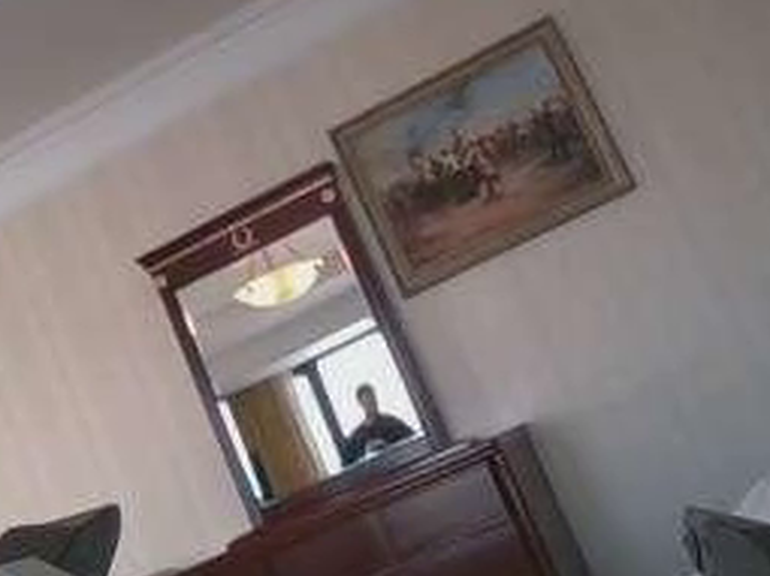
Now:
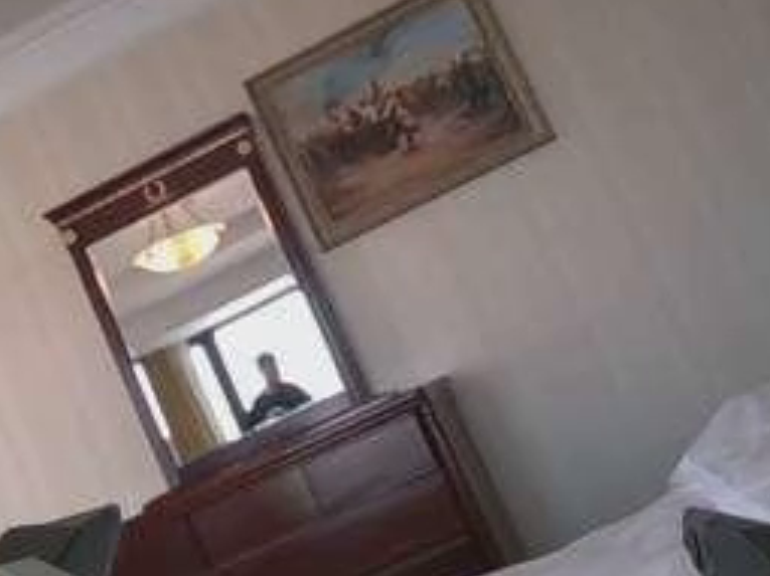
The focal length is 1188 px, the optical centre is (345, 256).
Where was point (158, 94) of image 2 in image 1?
[246, 143]
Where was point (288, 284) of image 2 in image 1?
[372, 326]
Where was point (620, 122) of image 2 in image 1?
[702, 171]
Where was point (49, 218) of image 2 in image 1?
[142, 263]
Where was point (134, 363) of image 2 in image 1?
[222, 403]
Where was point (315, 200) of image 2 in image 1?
[397, 248]
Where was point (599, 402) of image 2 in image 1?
[679, 453]
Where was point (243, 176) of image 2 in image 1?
[327, 223]
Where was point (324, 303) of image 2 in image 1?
[405, 349]
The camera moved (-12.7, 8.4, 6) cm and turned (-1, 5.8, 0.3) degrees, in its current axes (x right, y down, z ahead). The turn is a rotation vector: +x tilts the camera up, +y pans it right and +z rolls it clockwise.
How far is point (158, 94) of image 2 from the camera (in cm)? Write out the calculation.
Same point in image 1: (246, 143)
Lens distortion: small
Corrected for the turn = (246, 143) rotated by (1, -5.8, -0.3) degrees = (122, 121)
Parallax in x = 122 − 158 = -36 px
Pixels from centre = 122 − 345 = -223 px
Depth = (focal length × move right − pixels from centre × move ahead) ÷ parallax = (1188 × (-12.7) − (-223) × 6) ÷ (-36) = (-15087.6 − (-1338)) ÷ (-36) = -13749.6 ÷ (-36) = 381.9 cm
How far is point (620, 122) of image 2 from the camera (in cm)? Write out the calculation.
Same point in image 1: (702, 171)
Lens distortion: small
Corrected for the turn = (702, 171) rotated by (1, -5.8, -0.3) degrees = (574, 151)
Parallax in x = 574 − 620 = -46 px
Pixels from centre = 574 − 345 = 229 px
Depth = (focal length × move right − pixels from centre × move ahead) ÷ parallax = (1188 × (-12.7) − 229 × 6) ÷ (-46) = (-15087.6 − 1374) ÷ (-46) = -16461.6 ÷ (-46) = 357.9 cm
